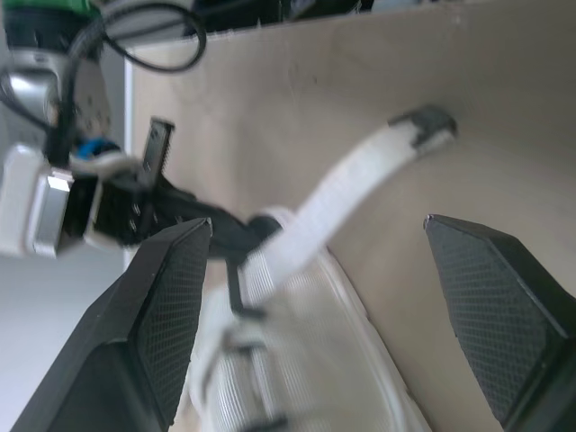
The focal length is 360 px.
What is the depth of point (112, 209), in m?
0.203
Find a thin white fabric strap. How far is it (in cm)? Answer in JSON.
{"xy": [384, 152], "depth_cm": 16.2}
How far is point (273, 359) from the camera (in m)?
0.143
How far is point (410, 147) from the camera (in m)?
0.153
